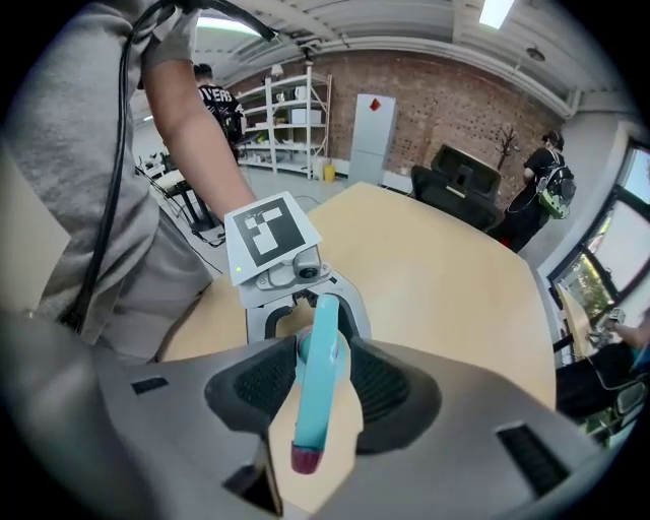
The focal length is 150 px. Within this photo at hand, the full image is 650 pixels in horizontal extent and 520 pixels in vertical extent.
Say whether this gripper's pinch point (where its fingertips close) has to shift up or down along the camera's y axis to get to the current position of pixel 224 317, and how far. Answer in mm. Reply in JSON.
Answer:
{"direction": "down", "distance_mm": 64}

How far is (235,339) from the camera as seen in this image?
26.1 centimetres

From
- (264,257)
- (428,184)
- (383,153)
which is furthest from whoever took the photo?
(383,153)

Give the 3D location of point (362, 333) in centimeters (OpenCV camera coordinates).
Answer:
(4.3, 8.1, 16.4)

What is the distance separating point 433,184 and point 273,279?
0.804 metres

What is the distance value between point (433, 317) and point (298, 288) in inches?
12.43

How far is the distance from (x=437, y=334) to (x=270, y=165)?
154.10 inches

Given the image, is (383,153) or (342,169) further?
(342,169)

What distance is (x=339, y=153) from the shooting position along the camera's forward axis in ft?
8.944

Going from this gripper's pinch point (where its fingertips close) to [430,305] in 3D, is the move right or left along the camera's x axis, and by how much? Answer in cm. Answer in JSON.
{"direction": "right", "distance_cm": 25.3}

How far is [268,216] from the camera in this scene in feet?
0.422

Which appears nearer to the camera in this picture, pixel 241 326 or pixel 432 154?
pixel 241 326

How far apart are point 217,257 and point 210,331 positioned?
1.586m

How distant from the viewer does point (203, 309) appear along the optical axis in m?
0.289

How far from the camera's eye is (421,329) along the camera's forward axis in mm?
274

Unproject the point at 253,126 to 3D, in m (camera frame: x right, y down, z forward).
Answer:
(-1.605, -3.093, 2.612)

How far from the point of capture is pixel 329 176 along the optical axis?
2.695 metres

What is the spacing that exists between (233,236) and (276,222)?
1.54 inches

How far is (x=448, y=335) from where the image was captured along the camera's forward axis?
0.261 metres

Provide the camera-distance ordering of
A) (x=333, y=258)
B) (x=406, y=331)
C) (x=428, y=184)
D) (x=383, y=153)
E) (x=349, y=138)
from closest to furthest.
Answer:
1. (x=406, y=331)
2. (x=333, y=258)
3. (x=428, y=184)
4. (x=383, y=153)
5. (x=349, y=138)

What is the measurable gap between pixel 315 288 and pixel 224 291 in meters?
0.280

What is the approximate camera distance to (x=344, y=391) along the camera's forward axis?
8.23 inches

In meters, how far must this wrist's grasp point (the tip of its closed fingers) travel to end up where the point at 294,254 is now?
0.070

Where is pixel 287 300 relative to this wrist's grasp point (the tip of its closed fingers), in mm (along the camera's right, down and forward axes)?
(-30, -15, 45)

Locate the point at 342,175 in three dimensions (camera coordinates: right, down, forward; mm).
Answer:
(388, -1851, 2970)

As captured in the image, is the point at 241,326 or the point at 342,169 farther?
the point at 342,169

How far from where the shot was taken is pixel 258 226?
125 millimetres
